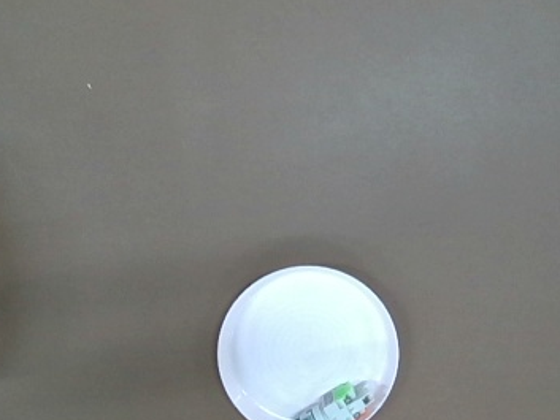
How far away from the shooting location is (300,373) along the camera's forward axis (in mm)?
633

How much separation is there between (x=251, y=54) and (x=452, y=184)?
241 millimetres

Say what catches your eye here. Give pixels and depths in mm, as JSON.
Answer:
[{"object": "round white plate", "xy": [294, 338], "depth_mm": 631}]

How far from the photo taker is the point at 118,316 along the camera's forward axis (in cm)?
64.2

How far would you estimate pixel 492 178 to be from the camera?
614 millimetres

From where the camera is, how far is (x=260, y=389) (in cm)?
63.6

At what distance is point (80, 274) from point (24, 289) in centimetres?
6.0

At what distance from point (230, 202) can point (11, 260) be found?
0.235 metres

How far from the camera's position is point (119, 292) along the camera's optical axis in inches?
25.22

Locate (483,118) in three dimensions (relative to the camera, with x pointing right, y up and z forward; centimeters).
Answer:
(20.5, 9.2, 61.0)

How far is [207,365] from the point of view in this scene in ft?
2.105

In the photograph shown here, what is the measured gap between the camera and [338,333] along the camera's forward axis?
629 mm

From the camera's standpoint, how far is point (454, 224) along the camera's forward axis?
0.619 meters

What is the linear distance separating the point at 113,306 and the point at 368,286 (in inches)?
10.43

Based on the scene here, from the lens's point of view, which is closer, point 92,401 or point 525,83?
point 525,83

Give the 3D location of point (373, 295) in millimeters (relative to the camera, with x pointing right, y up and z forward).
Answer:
(96, -87, 620)
